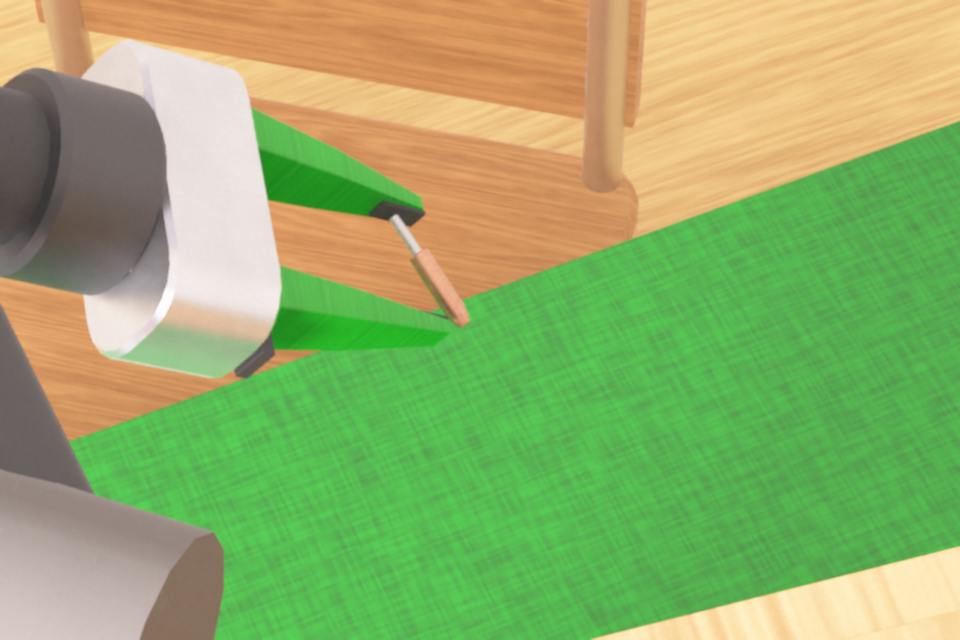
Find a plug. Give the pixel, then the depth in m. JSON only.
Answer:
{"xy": [433, 277], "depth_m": 1.009}

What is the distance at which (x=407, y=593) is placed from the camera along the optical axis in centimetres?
117.7

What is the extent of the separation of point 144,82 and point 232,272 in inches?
3.03

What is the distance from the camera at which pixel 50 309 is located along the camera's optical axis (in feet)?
5.82

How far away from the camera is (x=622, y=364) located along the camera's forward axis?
124.7 centimetres

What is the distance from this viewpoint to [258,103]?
6.152 feet

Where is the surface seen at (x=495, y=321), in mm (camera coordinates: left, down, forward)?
(-7, 1, 1262)

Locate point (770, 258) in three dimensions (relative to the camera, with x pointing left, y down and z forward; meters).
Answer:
(-0.140, -0.030, 1.283)

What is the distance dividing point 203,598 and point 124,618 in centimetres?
4.6

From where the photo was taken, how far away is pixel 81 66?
1.86m

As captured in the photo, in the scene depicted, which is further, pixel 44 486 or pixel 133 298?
pixel 133 298

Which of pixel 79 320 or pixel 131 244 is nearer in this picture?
pixel 131 244

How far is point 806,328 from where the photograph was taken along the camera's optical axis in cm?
125.9

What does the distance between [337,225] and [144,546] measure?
114.6 centimetres

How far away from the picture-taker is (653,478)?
121.1 centimetres

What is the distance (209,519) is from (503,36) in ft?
2.04

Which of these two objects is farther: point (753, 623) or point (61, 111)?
point (61, 111)

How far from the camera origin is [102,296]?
3.016 feet
